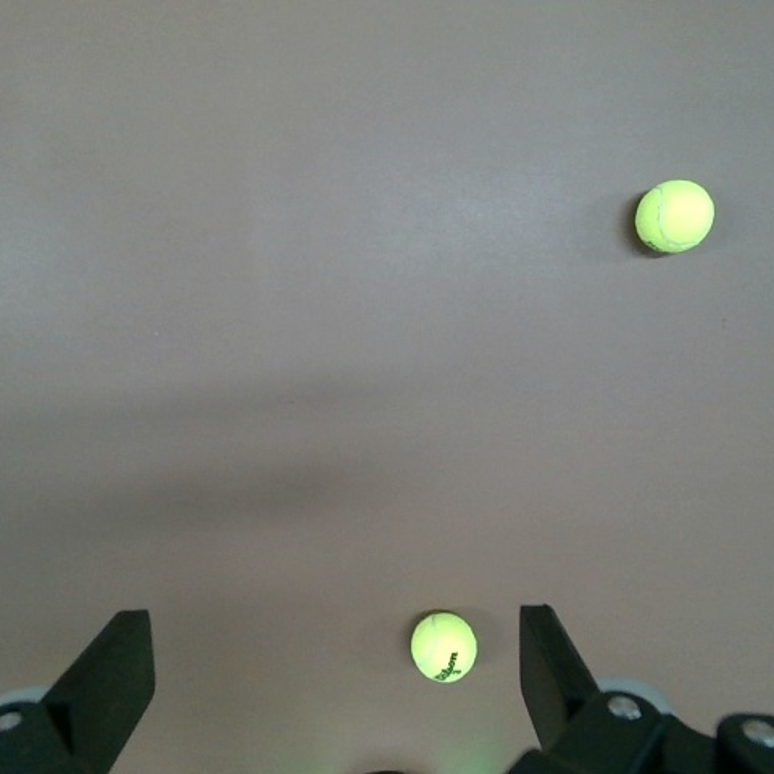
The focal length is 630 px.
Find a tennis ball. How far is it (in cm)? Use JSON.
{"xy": [676, 208], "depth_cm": 56.1}
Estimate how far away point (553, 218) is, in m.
0.617
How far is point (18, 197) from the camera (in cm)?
61.9
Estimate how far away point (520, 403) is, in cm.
64.9
